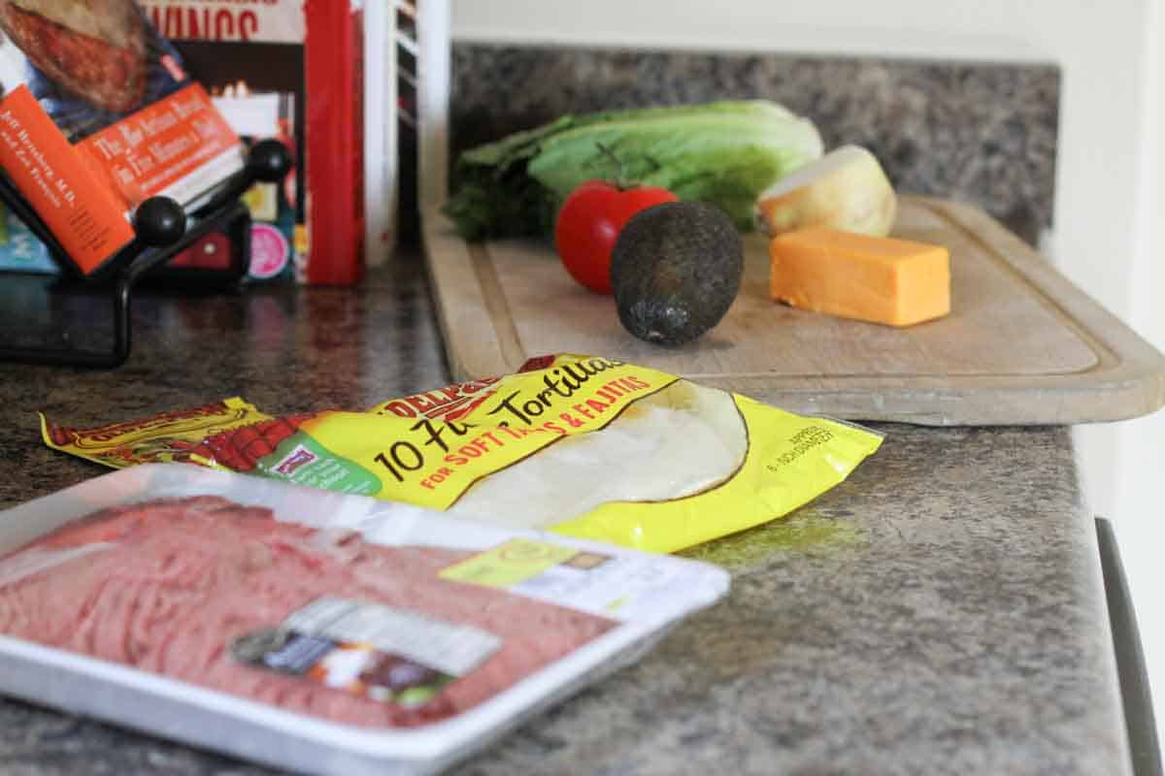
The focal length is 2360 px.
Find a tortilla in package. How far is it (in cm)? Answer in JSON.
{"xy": [557, 454], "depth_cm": 87.4}
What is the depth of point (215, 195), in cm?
117.8
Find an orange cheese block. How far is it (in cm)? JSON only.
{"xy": [860, 274], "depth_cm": 113.1}
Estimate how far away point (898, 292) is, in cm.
111.4
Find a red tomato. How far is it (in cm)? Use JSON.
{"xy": [599, 227], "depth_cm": 120.0}
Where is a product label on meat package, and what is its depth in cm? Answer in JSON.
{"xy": [369, 651], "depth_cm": 72.0}
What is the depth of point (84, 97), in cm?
114.6
